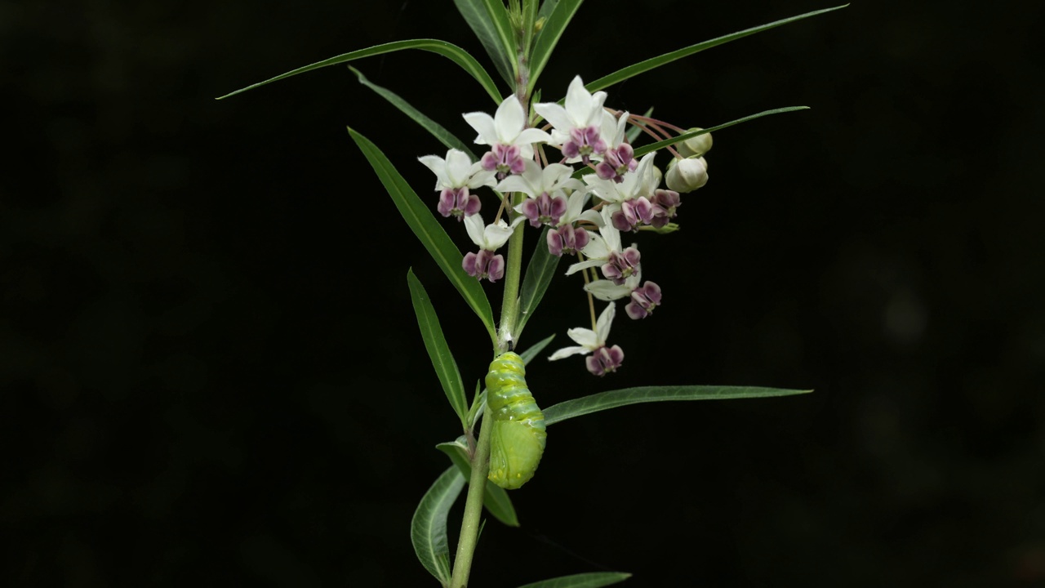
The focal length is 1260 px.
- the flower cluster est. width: 5.5 cm
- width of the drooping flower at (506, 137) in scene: 1.4 cm
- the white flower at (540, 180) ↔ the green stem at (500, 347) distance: 3.9 cm
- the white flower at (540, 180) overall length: 1.6 cm
